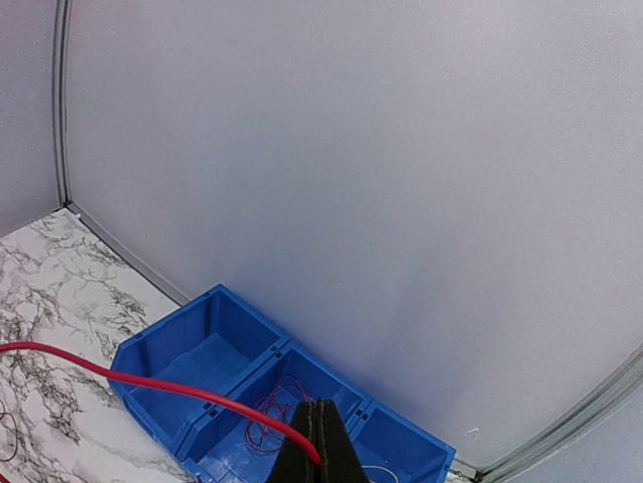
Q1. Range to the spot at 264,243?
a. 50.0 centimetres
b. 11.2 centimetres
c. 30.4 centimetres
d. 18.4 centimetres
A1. a.

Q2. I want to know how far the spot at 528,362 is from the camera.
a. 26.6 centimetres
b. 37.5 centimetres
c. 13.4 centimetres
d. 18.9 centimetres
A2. b.

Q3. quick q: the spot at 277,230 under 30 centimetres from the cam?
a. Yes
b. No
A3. b.

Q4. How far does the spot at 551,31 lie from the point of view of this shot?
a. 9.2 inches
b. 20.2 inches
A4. a.

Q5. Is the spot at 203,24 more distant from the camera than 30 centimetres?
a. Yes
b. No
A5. a.

